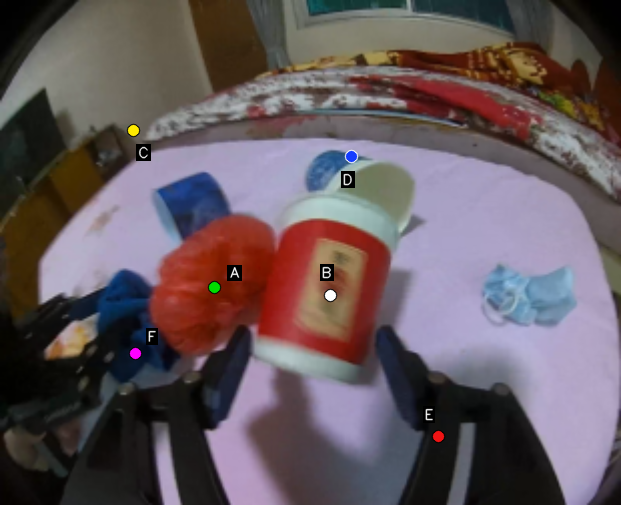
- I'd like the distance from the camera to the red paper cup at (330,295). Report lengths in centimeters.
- Roughly 9.8 cm.
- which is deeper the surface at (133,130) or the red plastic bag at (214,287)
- The surface at (133,130).
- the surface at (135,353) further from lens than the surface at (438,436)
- Yes.
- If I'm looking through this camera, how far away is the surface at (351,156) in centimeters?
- Roughly 16.3 cm.
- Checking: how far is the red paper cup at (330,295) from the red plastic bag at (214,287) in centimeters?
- Roughly 6.8 cm.
